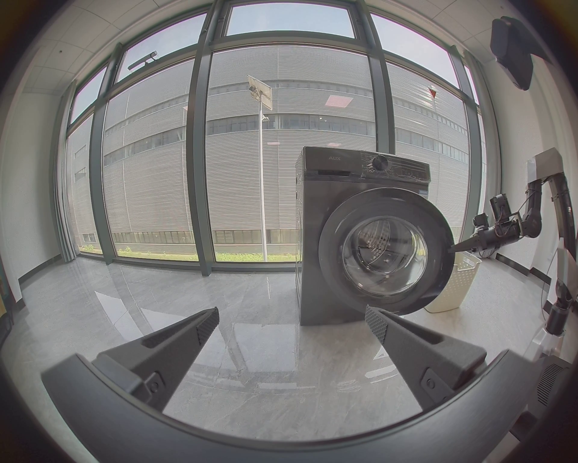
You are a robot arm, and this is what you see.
The distance from the camera to the point at (330,145) is 42 in.
In camera coordinates, the point at (304,139) has a depth of 42 in.
The distance between the lens and the point at (177,176) is 43 in.
Checking the point at (377,343) against the point at (200,268), the one with less depth is the point at (377,343).
Between the point at (415,138) and the point at (336,236), the nearer to the camera turns out to be the point at (336,236).
Going straight from the point at (336,236) to the point at (415,138) covers 51 in.
The point at (377,343) and the point at (200,268) sit about 54 in from each other.
